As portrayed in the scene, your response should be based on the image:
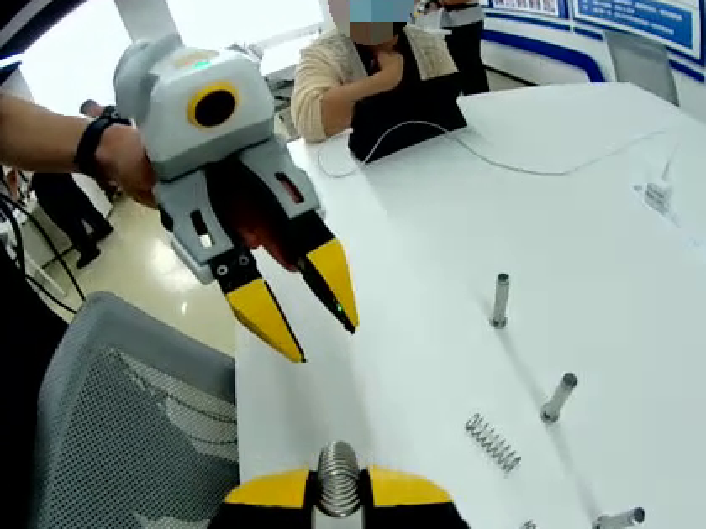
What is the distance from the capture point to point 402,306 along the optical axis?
0.348m

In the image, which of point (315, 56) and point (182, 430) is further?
point (315, 56)

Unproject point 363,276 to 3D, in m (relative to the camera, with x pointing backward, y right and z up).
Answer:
(-0.392, 0.012, -0.013)

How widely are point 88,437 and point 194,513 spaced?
0.116 meters

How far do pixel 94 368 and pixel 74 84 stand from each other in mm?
4236

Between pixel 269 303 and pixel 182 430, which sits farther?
pixel 182 430

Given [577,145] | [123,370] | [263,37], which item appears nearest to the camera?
[123,370]

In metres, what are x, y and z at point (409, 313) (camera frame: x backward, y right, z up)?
(-0.339, 0.055, -0.047)

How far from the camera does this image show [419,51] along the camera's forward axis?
2.468 ft

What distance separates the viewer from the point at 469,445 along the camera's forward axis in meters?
0.231

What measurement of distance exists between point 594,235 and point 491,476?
0.304 metres

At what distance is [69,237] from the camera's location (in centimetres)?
235.7

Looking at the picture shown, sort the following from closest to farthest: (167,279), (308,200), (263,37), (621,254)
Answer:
(308,200), (621,254), (167,279), (263,37)

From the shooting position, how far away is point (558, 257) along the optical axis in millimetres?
343

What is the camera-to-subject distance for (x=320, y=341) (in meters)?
0.339

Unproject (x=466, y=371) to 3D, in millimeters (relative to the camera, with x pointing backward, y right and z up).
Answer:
(-278, 97, -89)

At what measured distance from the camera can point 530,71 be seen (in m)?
2.640

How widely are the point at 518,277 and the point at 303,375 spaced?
0.236m

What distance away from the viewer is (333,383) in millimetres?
300

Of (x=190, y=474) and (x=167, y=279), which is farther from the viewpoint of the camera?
(x=167, y=279)

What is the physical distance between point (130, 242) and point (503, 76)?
3.821m

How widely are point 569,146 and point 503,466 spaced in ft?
1.747

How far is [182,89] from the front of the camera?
0.140 meters
